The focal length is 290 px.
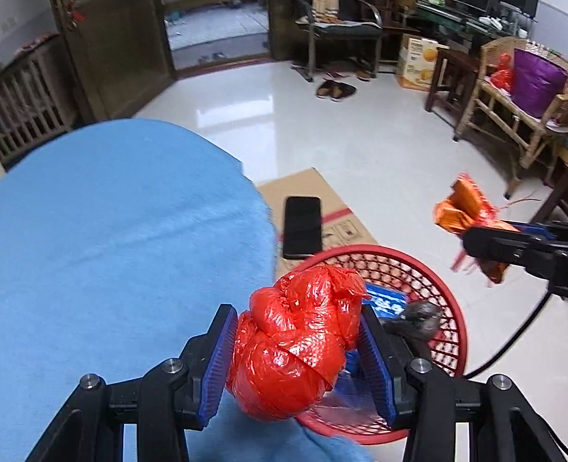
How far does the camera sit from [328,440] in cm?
21.4

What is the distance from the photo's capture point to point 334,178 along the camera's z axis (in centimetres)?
127.4

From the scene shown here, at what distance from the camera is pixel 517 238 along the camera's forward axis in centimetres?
11.9

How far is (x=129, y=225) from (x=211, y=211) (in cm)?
11.5

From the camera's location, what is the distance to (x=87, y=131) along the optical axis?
52.8cm

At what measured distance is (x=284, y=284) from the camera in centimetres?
12.5

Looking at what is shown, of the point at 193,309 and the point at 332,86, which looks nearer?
the point at 193,309

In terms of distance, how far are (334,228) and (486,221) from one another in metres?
0.40

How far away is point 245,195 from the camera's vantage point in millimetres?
361

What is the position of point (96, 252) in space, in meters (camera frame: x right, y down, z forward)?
(-0.243, 0.026, 0.314)

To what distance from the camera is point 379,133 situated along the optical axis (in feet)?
4.92

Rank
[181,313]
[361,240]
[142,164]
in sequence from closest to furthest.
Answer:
[181,313], [142,164], [361,240]

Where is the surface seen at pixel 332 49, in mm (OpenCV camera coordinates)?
(426, -1665, 2217)

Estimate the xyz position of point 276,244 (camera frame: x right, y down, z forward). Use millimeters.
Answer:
(-9, 16, 333)

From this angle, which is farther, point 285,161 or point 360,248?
point 285,161

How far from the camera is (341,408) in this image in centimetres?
29.7

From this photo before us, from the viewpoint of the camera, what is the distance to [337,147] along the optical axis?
1.42 metres

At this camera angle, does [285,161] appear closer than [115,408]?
No

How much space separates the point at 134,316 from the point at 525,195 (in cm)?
177.3

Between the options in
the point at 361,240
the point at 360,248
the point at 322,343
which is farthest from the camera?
the point at 361,240

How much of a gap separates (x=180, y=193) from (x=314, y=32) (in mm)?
1841

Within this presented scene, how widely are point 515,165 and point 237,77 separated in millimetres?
2090

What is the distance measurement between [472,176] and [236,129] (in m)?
1.35
